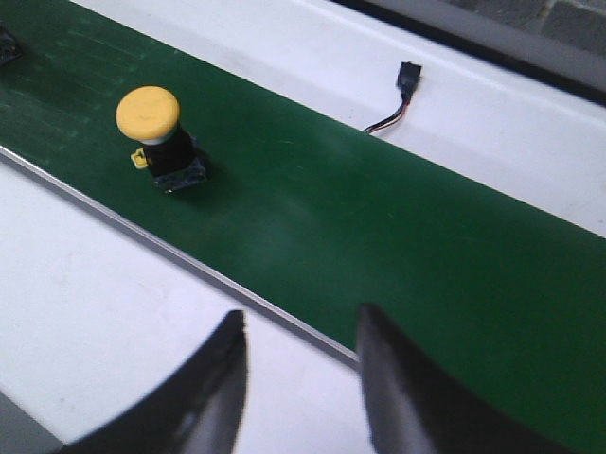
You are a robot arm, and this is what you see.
### In the camera view, which horizontal direction from the small black connector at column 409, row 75 is the gripper in?
Left

### Does the yellow button appear to the left or to the right of the small black connector in the frame?
Left

### Look at the yellow button. Is the small black connector farther from the camera than that, or closer?
Farther

